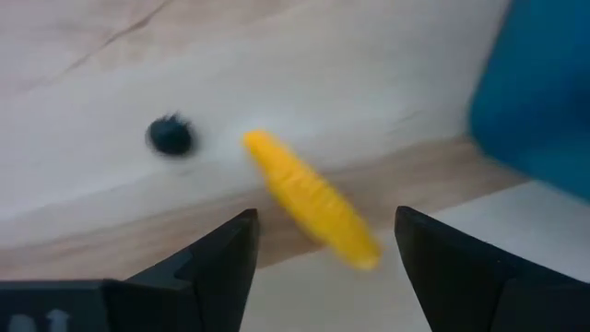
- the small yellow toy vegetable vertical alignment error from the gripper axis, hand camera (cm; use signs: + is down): -1
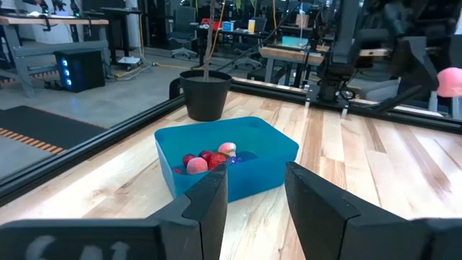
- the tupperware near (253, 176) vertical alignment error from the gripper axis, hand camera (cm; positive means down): 11
